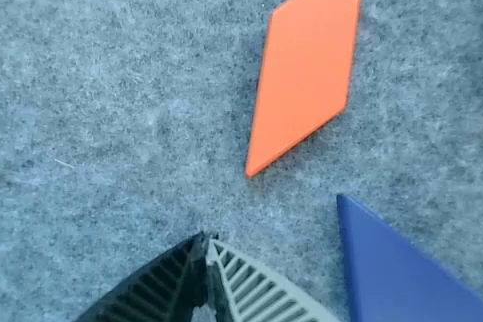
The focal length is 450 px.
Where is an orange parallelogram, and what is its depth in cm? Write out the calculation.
Location: (310, 36)
Edge pixels: (263, 55), (350, 69)
Size in pixels = √((350 − 263)² + (69 − 55)²) = 88 px
True size ≈ 2.4 cm
Distance from the camera = focal length × true size / size in pixels = 450 × 2.4 / 88 = 12.3 cm
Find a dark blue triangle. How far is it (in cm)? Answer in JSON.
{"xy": [413, 311], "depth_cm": 12.0}
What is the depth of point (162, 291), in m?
0.103
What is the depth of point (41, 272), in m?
0.131
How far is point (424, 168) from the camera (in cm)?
13.2
